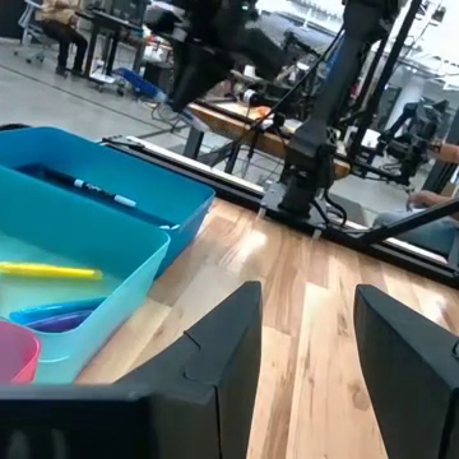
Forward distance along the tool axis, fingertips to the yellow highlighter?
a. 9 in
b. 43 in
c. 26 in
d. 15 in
a.
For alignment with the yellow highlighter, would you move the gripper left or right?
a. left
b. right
a.
